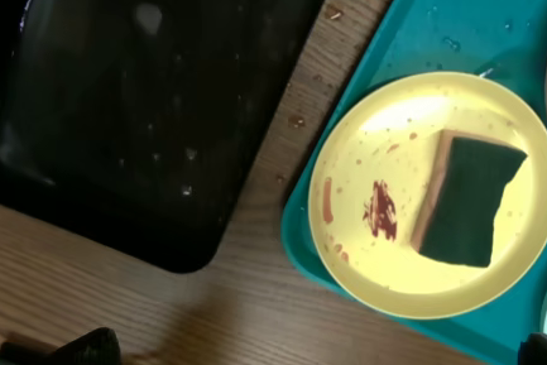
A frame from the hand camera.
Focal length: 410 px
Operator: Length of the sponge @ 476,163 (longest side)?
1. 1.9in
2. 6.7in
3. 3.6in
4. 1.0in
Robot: 3
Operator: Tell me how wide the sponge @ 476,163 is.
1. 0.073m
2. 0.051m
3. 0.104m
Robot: 2
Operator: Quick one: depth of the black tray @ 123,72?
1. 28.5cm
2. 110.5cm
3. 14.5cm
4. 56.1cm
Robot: 1
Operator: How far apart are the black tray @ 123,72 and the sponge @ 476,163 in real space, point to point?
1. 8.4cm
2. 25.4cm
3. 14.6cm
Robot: 2
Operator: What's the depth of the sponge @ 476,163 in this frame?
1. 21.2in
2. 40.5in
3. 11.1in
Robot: 3
